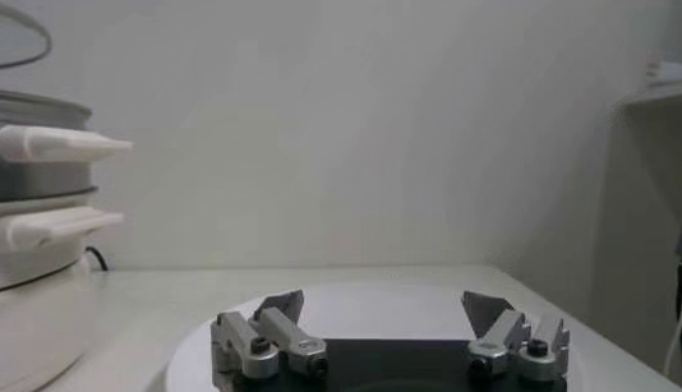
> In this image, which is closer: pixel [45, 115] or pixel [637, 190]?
pixel [45, 115]
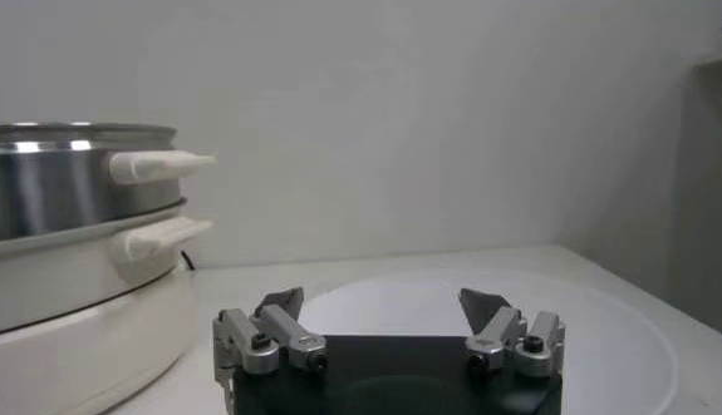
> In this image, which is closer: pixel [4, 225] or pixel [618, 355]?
pixel [4, 225]
